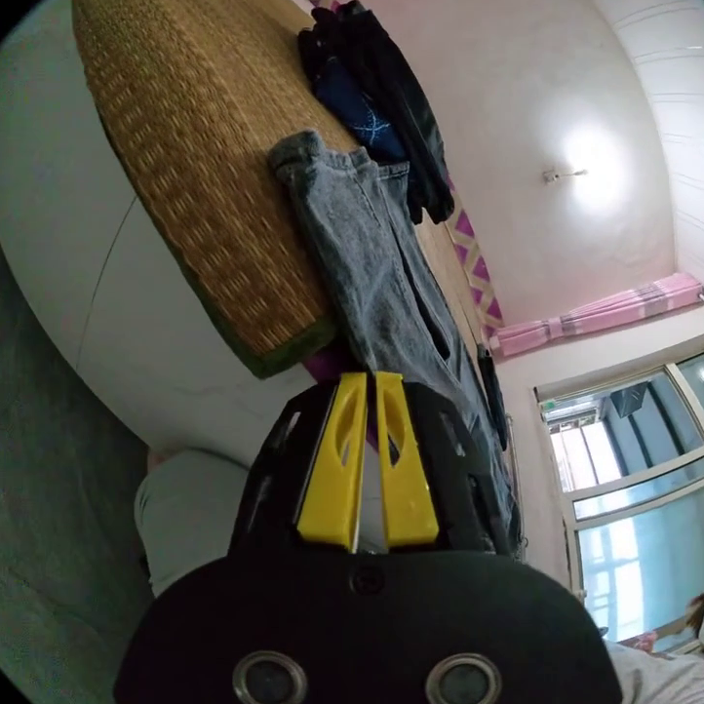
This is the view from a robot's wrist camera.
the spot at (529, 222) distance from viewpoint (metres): 1.77
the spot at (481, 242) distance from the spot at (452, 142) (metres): 0.83
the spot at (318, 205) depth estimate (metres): 0.13
